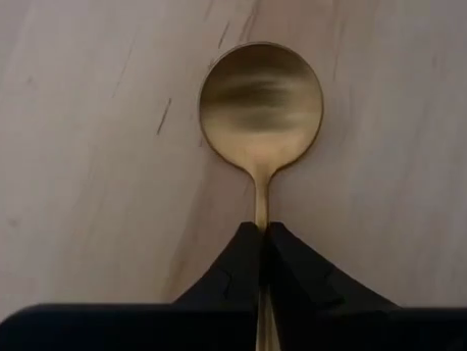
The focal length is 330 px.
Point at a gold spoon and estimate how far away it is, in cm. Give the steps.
Location: (260, 105)
Opposite edges: (200, 99), (302, 154)
Apparent size = sqrt((302 - 200)^2 + (154 - 99)^2) = 116 px
Actual size ≈ 3.5 cm
Distance = focal length * actual size / apparent size = 330 * 3.5 / 116 = 10.0 cm
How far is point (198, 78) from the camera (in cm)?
10.5
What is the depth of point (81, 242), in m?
0.11
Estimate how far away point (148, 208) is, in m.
0.11
